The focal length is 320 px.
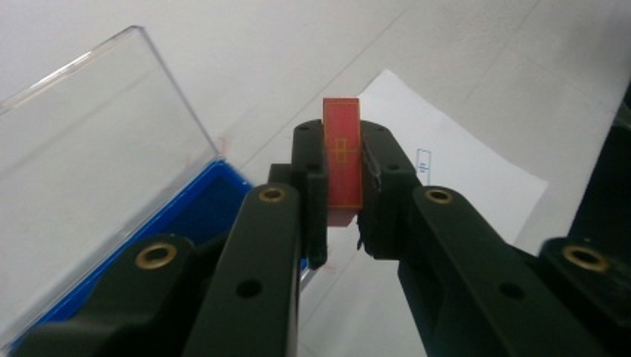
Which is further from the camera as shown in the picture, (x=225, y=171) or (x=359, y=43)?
(x=359, y=43)

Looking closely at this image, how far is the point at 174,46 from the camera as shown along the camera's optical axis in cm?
24.8

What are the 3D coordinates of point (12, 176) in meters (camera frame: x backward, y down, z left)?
(-0.192, -0.001, 0.181)

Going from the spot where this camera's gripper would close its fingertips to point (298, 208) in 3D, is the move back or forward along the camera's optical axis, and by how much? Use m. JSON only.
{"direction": "back", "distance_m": 0.032}

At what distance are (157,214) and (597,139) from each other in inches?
13.03

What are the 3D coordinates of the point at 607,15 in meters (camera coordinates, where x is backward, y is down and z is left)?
(-0.330, -0.167, -0.299)

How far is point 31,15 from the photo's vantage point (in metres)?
0.24

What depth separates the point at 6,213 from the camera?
183 millimetres

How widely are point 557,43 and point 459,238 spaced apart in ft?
1.12

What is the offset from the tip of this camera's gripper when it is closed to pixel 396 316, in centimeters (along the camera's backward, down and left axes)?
(-7.8, 8.4, -4.2)

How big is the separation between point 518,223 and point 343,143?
17.6 cm

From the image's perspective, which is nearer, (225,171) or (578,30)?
(225,171)

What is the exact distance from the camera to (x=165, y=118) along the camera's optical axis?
22.1cm

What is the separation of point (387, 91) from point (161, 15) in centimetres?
19.2

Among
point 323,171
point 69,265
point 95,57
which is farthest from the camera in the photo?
point 95,57

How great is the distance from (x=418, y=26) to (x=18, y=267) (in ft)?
1.10

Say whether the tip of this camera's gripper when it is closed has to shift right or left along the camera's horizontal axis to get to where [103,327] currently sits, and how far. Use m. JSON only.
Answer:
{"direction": "left", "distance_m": 0.034}

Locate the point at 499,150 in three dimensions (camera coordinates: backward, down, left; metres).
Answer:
(-0.242, -0.021, -0.138)

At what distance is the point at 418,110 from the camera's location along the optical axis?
24.6 centimetres

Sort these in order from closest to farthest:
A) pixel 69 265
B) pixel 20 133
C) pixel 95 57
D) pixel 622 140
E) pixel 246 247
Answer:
pixel 246 247 → pixel 69 265 → pixel 20 133 → pixel 95 57 → pixel 622 140

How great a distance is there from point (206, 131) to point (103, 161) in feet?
0.21

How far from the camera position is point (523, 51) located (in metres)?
0.29

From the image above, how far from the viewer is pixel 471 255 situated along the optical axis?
61 millimetres

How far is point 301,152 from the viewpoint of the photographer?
96 millimetres

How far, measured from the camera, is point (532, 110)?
264 millimetres

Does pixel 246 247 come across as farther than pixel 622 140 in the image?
No

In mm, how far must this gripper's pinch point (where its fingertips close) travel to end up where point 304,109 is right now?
138
